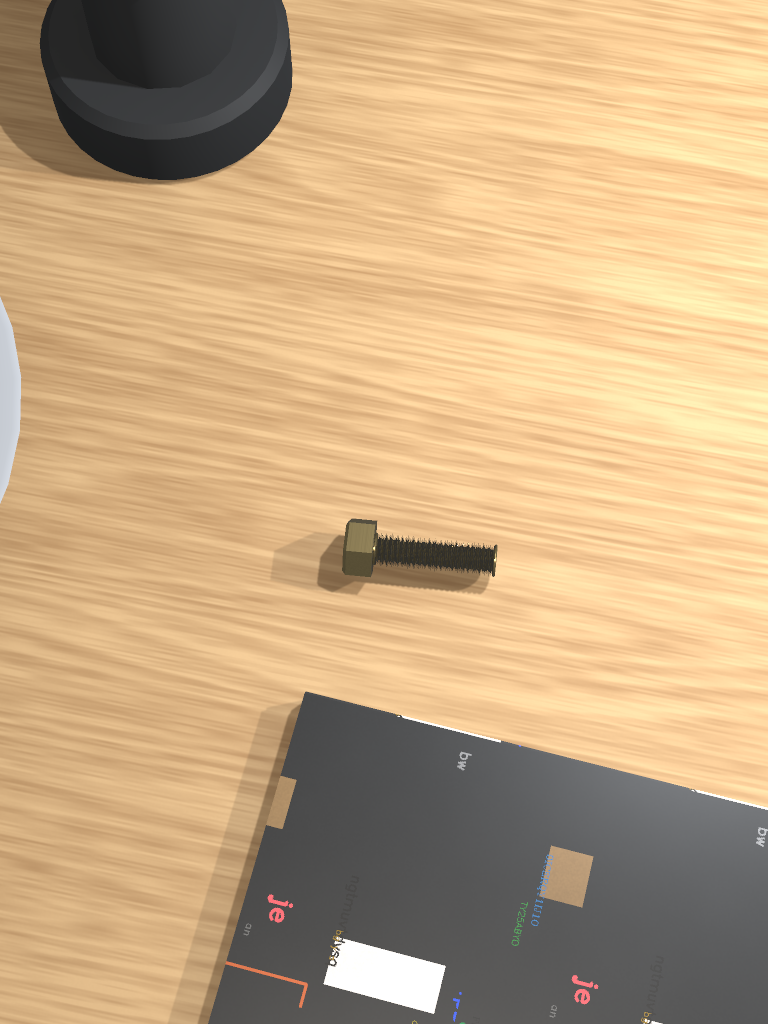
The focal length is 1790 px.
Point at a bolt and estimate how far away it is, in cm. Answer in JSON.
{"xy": [406, 552], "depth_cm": 62.5}
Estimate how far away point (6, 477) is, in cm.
63.1
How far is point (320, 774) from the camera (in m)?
0.598
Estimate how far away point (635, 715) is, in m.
0.616
